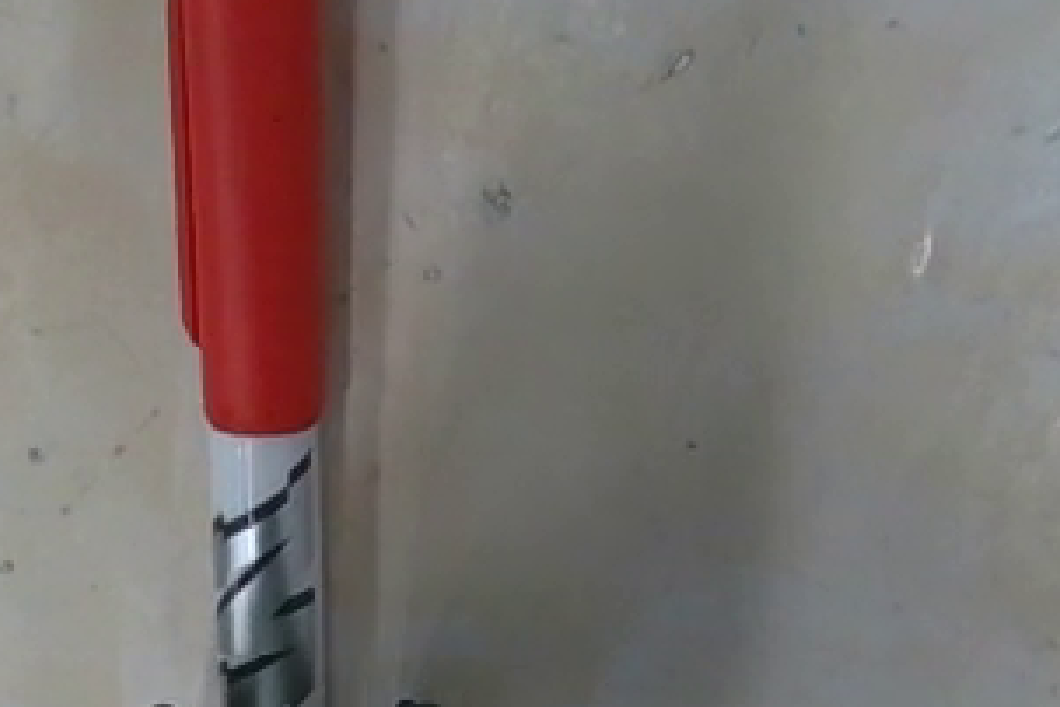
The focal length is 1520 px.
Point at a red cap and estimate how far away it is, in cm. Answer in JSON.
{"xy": [243, 5], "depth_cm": 12.3}
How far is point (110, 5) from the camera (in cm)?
13.6
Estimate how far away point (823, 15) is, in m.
0.12
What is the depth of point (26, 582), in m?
0.16
